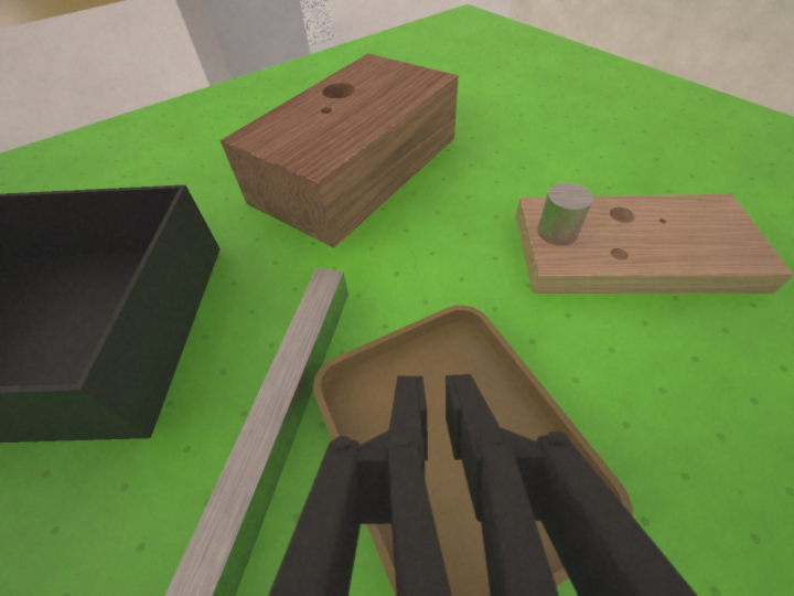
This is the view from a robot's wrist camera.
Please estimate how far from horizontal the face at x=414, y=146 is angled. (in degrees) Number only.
90
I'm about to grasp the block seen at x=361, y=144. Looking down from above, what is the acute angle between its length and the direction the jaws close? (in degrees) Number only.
54
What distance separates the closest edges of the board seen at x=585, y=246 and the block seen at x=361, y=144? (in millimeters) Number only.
103
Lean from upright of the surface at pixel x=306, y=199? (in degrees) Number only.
0
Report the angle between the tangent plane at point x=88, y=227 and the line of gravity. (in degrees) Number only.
0
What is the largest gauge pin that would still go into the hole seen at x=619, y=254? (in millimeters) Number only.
11
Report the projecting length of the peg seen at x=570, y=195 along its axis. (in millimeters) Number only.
32
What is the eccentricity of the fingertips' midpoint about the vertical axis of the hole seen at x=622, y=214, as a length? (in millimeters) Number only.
231
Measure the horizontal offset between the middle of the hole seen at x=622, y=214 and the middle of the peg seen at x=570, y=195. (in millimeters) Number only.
54
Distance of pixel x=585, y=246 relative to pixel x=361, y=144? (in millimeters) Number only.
178
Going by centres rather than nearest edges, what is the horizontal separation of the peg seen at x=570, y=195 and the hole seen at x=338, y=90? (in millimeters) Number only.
221
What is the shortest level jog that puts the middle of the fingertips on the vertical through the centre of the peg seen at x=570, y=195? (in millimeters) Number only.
187
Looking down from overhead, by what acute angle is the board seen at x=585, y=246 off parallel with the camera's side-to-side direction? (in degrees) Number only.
2
